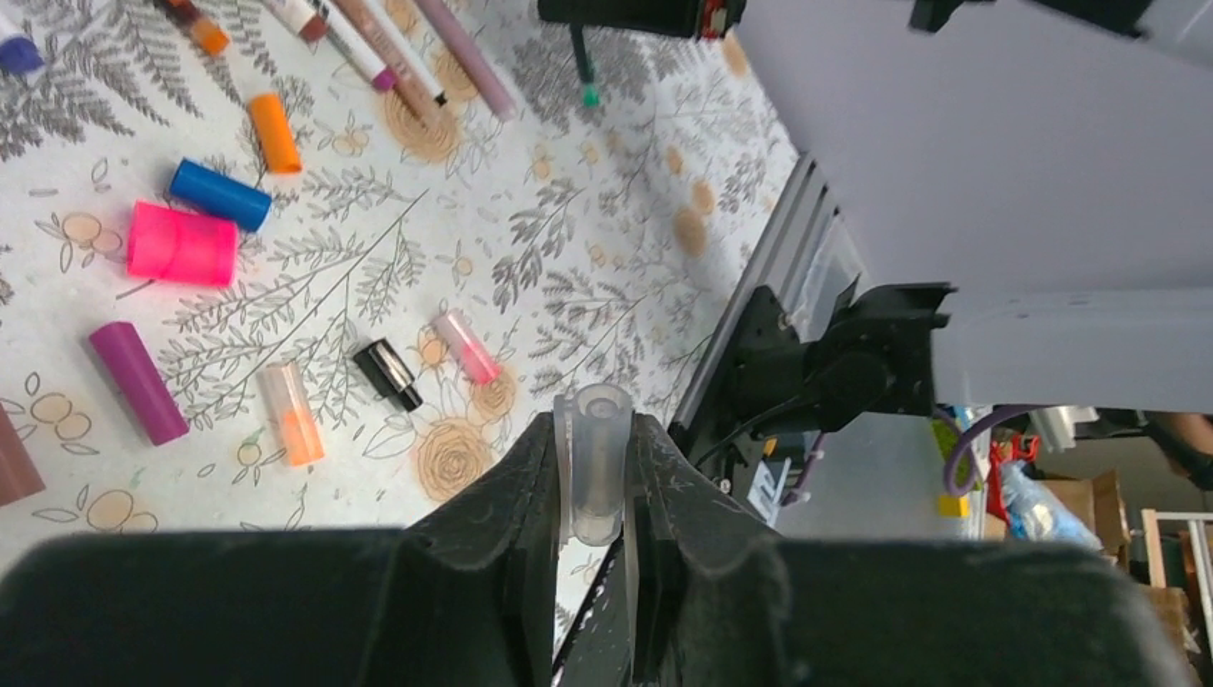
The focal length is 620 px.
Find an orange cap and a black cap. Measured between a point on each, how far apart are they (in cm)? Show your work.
Orange cap: pixel (271, 122), depth ≈ 24.8 cm
Black cap: pixel (389, 375), depth ≈ 26.4 cm
Offset in the image plane ≈ 11.2 cm
Depth offset = 26.4 - 24.8 = 1.6 cm
Straight-line distance = √(offset in the image plane² + depth offset²) = √(11.2² + 1.6²) = 11.3 cm
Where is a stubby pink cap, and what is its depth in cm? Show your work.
Position in the image: (183, 242)
Edge pixels: (178, 281), (188, 212)
Size in pixels = √((188 - 178)² + (281 - 212)²) = 70 px
Actual size ≈ 2.6 cm
Distance from the camera = focal length · actual size / size in pixels = 620 · 2.6 / 70 = 23.0 cm
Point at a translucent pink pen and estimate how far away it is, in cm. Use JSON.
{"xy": [461, 46], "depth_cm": 32.9}
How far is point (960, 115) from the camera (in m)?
0.570
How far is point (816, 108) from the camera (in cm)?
61.8
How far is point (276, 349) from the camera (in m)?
0.243
